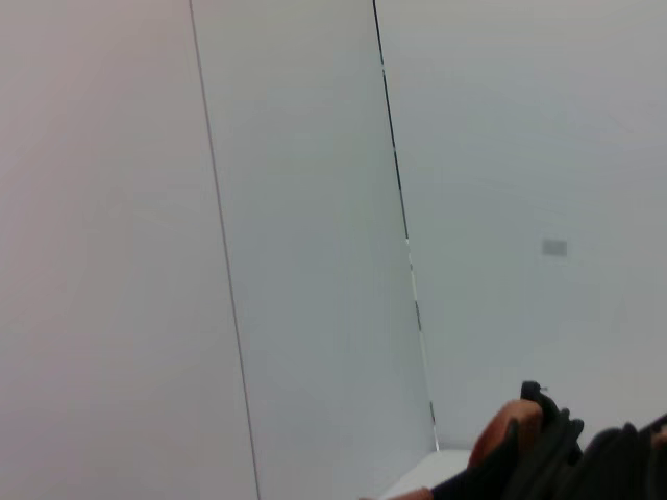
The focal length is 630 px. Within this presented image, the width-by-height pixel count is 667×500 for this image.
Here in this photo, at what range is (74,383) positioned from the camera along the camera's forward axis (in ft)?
1.512

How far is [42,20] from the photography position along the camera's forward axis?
18.12 inches

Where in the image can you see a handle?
(492, 439)

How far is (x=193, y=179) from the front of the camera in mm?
577

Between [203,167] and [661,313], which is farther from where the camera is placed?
[661,313]

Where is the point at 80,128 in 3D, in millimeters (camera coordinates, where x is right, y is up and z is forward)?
(-185, 93, 481)

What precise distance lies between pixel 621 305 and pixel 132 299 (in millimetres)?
609

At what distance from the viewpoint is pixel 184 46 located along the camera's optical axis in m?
0.581

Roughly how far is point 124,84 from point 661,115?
2.021 ft

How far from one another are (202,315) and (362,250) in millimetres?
302

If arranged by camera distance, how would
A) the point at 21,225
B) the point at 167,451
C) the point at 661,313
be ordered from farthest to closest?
the point at 661,313, the point at 167,451, the point at 21,225

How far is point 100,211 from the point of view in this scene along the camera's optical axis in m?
0.490

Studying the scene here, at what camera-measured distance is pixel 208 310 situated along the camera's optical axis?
1.904 ft

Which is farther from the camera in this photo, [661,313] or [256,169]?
[661,313]

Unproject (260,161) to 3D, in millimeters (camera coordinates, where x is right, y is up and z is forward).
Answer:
(-69, 95, 660)

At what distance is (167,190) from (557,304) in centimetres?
55.0

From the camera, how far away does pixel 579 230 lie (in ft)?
2.705

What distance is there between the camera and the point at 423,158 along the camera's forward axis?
0.905m
